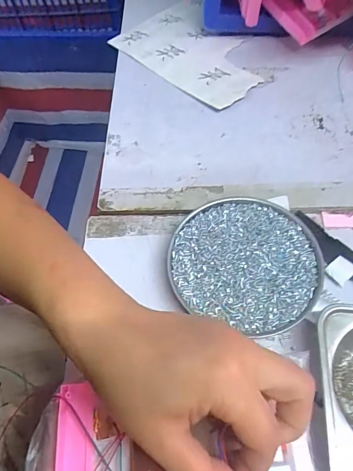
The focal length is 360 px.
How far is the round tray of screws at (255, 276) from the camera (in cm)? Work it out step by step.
Opposite edges: (166, 266), (325, 266)
Physical span ≈ 14.7 cm
Apparent span = 325 - 166 = 159 px
Depth = focal length · physical span / apparent span = 360 · 14.7 / 159 = 33.3 cm
